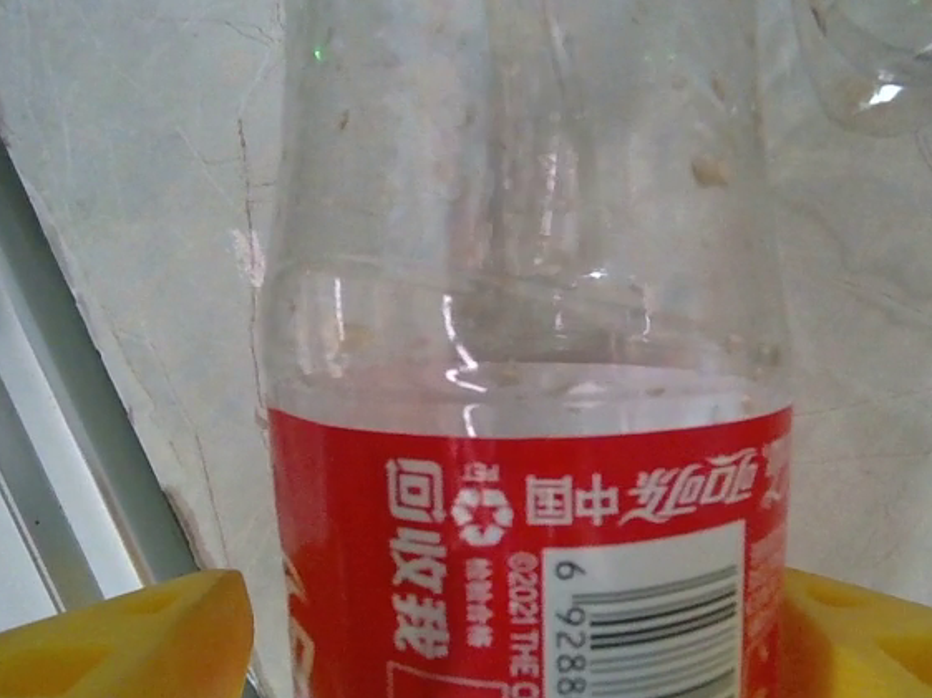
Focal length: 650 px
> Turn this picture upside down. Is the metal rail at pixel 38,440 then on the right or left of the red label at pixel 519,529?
Right.
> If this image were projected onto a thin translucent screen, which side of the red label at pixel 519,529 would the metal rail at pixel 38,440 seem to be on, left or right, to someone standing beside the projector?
Left.
